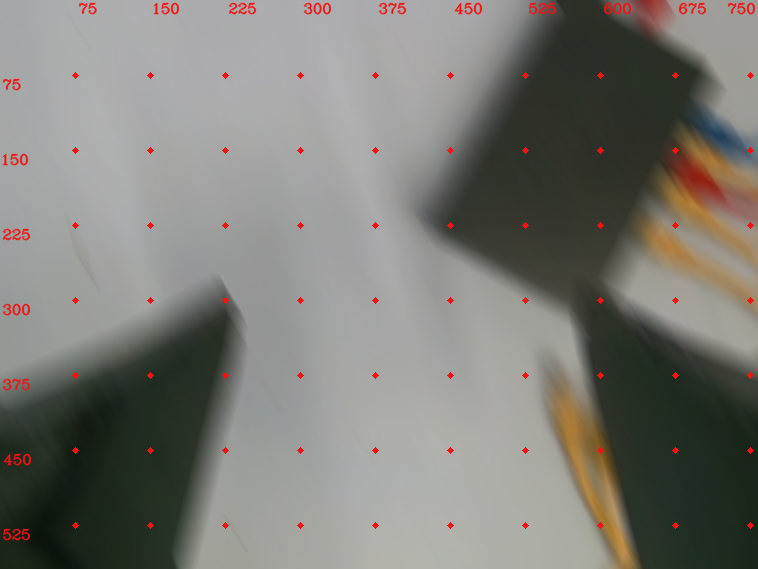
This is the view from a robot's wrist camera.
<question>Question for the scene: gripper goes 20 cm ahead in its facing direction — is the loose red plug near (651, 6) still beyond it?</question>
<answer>yes</answer>
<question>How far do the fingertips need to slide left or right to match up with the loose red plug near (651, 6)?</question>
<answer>14.2 cm to the right</answer>
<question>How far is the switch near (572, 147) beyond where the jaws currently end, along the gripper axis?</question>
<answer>15.6 cm</answer>
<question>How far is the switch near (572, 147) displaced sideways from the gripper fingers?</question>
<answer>8.7 cm to the right</answer>
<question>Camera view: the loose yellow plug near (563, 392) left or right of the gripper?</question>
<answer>right</answer>
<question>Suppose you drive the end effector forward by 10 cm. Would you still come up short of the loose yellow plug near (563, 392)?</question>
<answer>no</answer>
